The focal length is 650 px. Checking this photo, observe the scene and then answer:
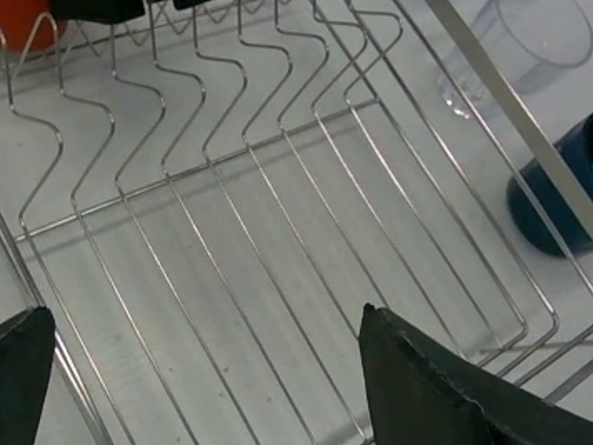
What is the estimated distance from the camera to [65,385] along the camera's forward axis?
0.346m

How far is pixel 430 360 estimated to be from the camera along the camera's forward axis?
0.111 m

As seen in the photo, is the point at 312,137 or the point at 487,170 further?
the point at 487,170

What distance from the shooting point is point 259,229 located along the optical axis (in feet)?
1.412

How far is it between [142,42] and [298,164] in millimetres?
140

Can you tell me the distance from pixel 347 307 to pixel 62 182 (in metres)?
0.199

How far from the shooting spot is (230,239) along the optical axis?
420 mm

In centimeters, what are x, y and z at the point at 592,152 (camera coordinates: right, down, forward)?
(22.5, -5.3, 52.0)

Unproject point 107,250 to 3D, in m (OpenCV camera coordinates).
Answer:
(-0.115, 0.017, 0.385)

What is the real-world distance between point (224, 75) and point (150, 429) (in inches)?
9.88

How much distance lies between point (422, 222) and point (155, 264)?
0.648 feet

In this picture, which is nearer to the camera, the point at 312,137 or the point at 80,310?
the point at 80,310

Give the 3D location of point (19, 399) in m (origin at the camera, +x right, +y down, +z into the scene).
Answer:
(-0.054, 0.034, 0.120)

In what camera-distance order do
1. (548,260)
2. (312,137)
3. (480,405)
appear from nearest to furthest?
(480,405)
(312,137)
(548,260)

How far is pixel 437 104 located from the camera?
540 mm

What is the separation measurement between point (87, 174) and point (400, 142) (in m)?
0.238

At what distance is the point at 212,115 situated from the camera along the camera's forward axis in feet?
1.484

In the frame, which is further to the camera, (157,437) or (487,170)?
(487,170)

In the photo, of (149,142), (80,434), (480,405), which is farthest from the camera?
(149,142)

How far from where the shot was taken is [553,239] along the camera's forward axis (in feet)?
1.657

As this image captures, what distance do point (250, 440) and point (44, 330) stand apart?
0.852 ft

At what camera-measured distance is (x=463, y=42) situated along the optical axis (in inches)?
16.68

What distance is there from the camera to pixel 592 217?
41.0 centimetres
